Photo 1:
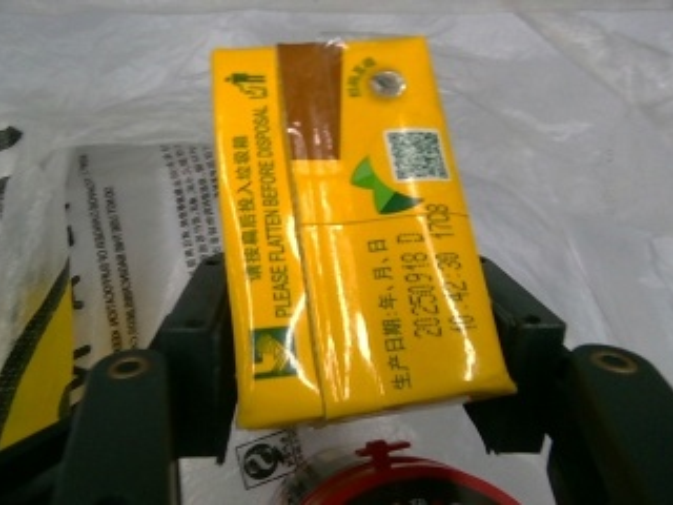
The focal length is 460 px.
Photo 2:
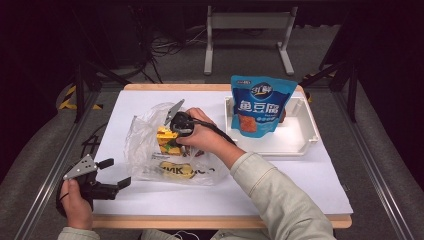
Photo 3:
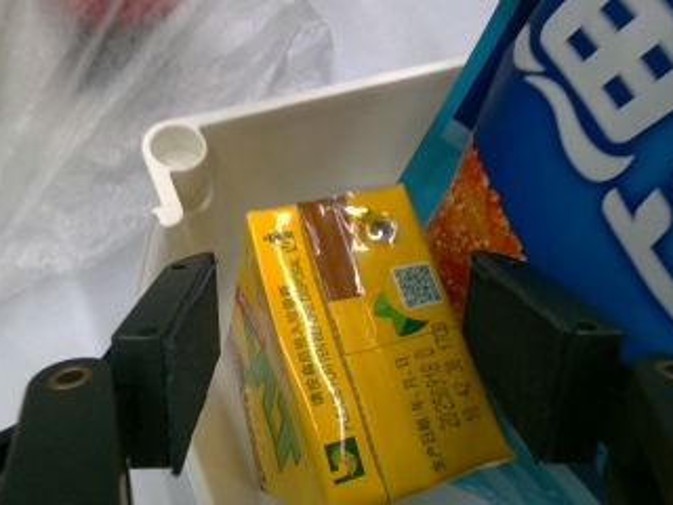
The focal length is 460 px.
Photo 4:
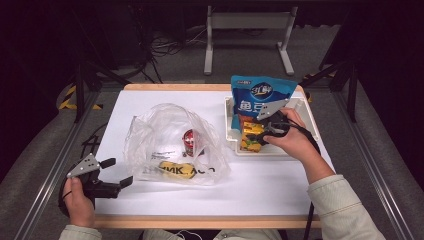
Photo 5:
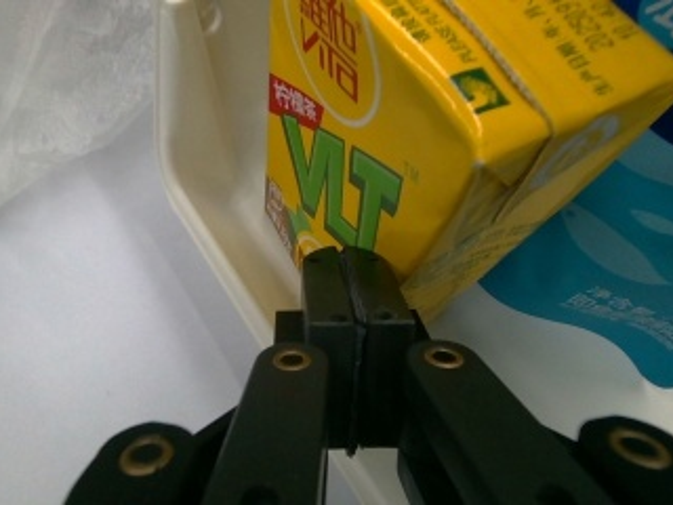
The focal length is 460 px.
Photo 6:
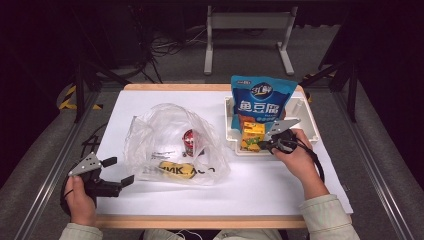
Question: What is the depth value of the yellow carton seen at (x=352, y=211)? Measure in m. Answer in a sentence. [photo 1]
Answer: The camera sees the yellow carton seen at (x=352, y=211) at a depth of 0.07 m.

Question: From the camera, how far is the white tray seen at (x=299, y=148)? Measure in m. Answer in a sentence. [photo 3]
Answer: Relative to the camera, the white tray seen at (x=299, y=148) sits at a depth of 0.18 m.

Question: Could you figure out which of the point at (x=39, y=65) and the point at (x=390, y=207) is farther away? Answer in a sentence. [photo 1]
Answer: Depth comparison of the point at (x=39, y=65) and the point at (x=390, y=207): the farther is the point at (x=39, y=65).

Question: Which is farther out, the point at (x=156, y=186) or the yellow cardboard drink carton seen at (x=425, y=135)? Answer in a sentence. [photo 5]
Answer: Of the point at (x=156, y=186) and the yellow cardboard drink carton seen at (x=425, y=135), the more distant from the viewpoint is the point at (x=156, y=186).

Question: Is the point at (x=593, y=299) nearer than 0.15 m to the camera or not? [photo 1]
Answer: nope

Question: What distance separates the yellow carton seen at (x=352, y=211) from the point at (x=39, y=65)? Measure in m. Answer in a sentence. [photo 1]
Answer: The straight-line distance between the yellow carton seen at (x=352, y=211) and the point at (x=39, y=65) is 0.13 m.

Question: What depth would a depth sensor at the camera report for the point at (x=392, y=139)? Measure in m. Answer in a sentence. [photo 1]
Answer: From the lens, the point at (x=392, y=139) is about 0.08 m away.

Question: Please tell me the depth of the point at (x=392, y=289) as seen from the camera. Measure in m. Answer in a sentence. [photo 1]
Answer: Measured from the camera, the point at (x=392, y=289) is 0.07 m away.

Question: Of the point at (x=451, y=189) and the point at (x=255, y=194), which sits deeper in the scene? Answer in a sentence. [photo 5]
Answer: Between the point at (x=451, y=189) and the point at (x=255, y=194), the object deeper in the scene is the point at (x=255, y=194).

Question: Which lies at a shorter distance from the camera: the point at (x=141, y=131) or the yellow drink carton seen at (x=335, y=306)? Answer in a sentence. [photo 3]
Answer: Between the point at (x=141, y=131) and the yellow drink carton seen at (x=335, y=306), the one that comes first in depth is the yellow drink carton seen at (x=335, y=306).

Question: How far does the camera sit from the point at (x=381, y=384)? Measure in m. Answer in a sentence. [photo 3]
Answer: The distance from the camera to the point at (x=381, y=384) is 0.09 m.

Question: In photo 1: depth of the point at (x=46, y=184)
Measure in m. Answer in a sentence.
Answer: The range from the camera to the point at (x=46, y=184) is 0.13 m.

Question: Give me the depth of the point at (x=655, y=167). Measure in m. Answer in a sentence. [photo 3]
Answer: The point at (x=655, y=167) sits 0.09 m from the camera.

